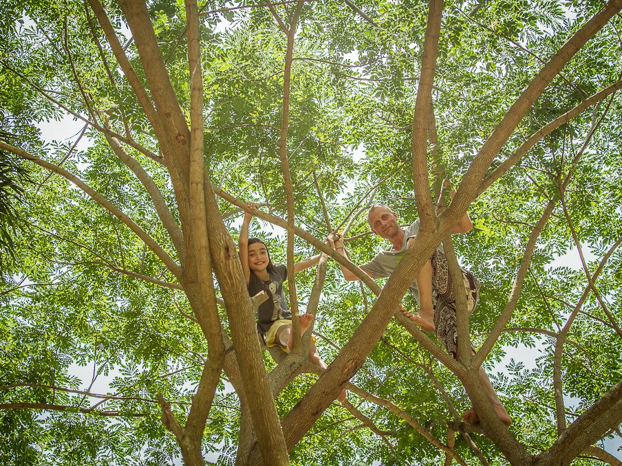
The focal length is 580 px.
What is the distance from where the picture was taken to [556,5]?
4682 mm

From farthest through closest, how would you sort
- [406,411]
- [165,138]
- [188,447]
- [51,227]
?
1. [51,227]
2. [406,411]
3. [165,138]
4. [188,447]

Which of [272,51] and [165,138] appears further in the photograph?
[272,51]

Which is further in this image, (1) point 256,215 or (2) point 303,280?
(2) point 303,280

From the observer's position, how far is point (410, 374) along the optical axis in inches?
241

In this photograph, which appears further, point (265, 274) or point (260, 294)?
point (265, 274)

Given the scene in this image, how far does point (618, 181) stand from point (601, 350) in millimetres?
1831

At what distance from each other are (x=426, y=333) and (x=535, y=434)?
2251 mm

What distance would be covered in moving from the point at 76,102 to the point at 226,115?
1964 millimetres

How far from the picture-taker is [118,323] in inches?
272

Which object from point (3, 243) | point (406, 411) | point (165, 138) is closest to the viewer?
point (165, 138)

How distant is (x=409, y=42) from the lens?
454 cm

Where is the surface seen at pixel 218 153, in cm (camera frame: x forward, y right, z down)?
(512, -82, -71)

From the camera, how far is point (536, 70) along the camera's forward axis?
523 cm

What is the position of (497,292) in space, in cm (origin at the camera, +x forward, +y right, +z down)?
(609, 196, 62)

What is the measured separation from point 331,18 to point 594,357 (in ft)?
14.7

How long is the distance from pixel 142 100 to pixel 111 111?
168 cm

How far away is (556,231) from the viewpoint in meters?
6.35

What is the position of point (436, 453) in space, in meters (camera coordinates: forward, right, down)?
(5.49, 1.19, 2.09)

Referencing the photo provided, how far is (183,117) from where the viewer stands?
3.45 metres

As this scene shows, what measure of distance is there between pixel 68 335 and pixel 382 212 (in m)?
4.22

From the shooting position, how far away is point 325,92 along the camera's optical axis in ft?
19.0

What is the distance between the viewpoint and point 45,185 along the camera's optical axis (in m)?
6.74
